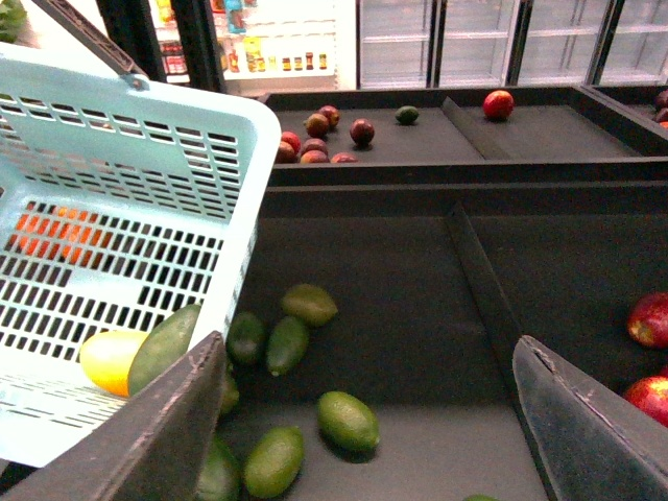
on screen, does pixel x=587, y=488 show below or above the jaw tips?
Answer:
below
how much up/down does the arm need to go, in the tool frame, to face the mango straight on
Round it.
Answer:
down by 0.22 metres
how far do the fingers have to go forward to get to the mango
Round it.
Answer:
roughly 0.22 metres
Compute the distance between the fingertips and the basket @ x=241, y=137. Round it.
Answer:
roughly 0.30 metres
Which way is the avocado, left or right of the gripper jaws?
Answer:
left
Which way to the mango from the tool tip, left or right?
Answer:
left
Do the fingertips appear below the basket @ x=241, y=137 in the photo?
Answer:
yes
